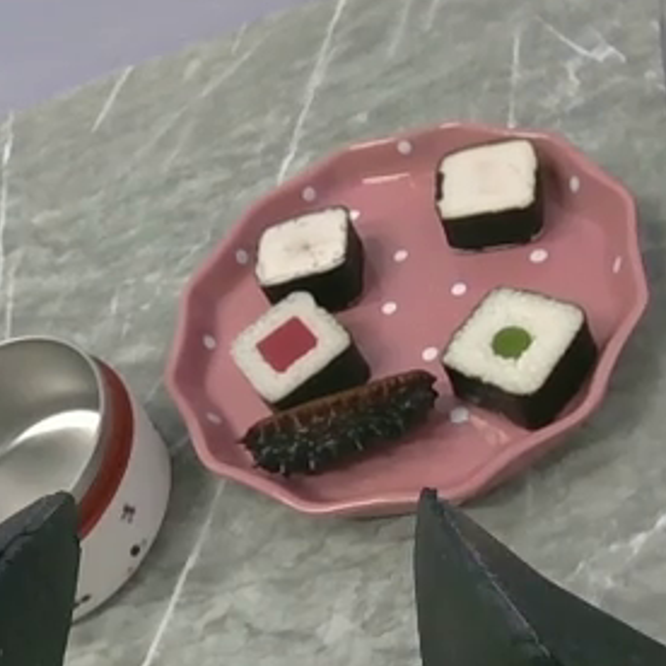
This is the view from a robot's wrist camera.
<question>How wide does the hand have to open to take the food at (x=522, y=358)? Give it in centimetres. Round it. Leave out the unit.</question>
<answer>5</answer>
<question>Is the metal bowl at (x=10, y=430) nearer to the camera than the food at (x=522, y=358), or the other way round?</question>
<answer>food</answer>
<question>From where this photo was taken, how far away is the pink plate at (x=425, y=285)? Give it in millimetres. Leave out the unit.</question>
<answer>394</answer>
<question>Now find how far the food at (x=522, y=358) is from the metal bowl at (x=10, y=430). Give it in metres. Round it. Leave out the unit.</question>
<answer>0.23</answer>
